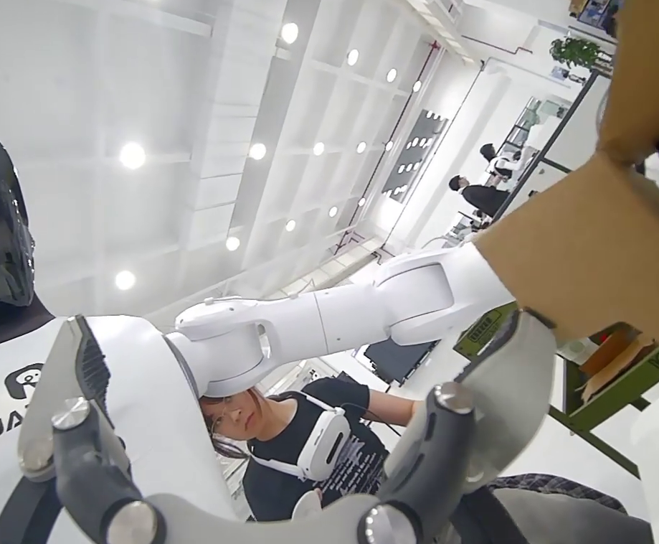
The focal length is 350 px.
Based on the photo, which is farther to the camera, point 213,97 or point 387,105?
point 387,105

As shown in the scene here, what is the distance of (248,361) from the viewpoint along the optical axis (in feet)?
1.483

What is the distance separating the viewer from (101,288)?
4.350 meters

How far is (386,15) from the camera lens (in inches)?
228.96

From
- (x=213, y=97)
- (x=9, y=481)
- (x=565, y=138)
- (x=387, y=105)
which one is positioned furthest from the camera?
(x=387, y=105)

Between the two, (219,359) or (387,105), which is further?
(387,105)

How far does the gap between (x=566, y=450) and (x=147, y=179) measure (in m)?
4.798

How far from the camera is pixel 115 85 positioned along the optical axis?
352.2cm

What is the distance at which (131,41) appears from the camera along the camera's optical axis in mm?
3464

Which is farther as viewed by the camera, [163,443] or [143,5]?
[143,5]

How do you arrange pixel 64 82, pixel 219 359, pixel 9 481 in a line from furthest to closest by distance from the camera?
pixel 64 82
pixel 219 359
pixel 9 481

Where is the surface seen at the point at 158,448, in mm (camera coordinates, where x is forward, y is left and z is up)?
(261, 145, -149)

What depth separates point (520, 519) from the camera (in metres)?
0.628

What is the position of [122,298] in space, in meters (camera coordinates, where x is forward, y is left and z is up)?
(4.640, 3.089, -0.380)

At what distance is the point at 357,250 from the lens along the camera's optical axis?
24.052 ft

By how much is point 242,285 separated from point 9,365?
6162mm

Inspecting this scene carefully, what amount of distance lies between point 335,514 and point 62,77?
4.555 metres

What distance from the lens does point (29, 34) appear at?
2748 millimetres

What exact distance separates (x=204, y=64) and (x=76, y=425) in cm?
505.6

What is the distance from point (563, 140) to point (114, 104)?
420.3 centimetres

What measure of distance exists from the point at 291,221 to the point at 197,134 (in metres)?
2.474

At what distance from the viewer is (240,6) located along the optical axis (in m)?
3.878

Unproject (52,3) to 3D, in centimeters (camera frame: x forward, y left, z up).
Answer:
(278.4, 254.2, 252.5)
